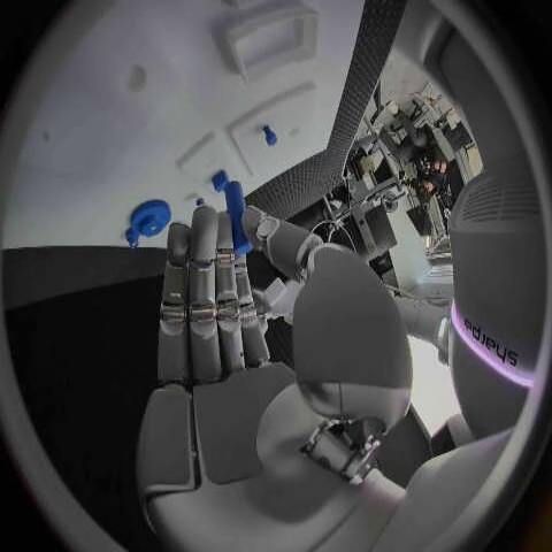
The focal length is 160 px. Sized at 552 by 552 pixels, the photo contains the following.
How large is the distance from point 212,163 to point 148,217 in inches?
4.19

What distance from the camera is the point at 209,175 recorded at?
0.19 metres

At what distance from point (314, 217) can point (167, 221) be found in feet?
4.16

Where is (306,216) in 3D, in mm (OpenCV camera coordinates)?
(299, -413, 1301)

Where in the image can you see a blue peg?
(235, 215)

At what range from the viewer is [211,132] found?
0.434 feet

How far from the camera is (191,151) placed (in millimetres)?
139

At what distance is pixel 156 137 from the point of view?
9.8 centimetres

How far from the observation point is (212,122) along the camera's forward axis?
4.80 inches

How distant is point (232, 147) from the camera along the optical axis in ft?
0.55

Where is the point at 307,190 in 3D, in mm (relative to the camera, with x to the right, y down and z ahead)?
(115, -223, 469)

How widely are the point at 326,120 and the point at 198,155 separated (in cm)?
19.7

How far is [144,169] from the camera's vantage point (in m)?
0.12

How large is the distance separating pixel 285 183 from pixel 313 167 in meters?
0.08

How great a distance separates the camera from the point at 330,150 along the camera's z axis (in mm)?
293

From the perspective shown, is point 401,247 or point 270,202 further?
point 401,247

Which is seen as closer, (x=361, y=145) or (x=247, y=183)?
(x=247, y=183)
